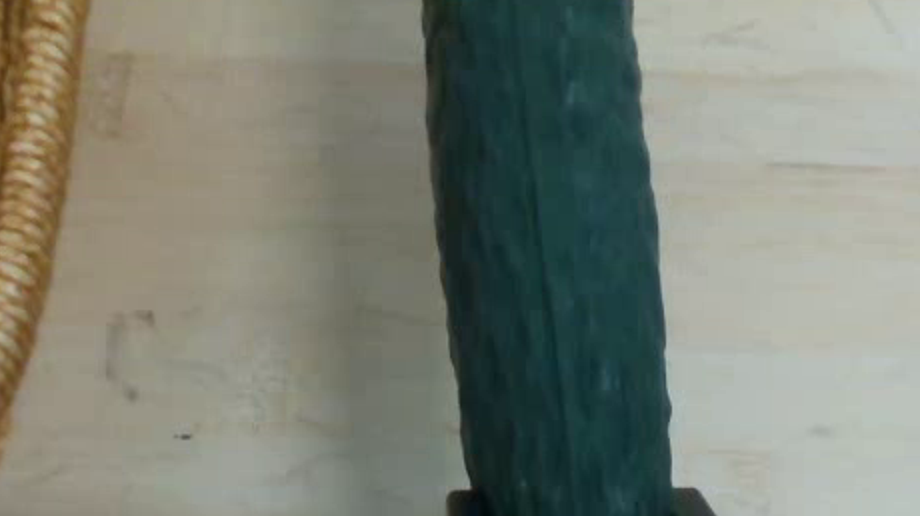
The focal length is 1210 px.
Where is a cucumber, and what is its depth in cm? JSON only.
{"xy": [555, 323], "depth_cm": 17.5}
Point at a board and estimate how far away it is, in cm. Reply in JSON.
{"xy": [243, 343], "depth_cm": 27.6}
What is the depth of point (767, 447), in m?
0.270
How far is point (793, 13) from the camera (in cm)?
30.3
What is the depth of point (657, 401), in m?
0.179
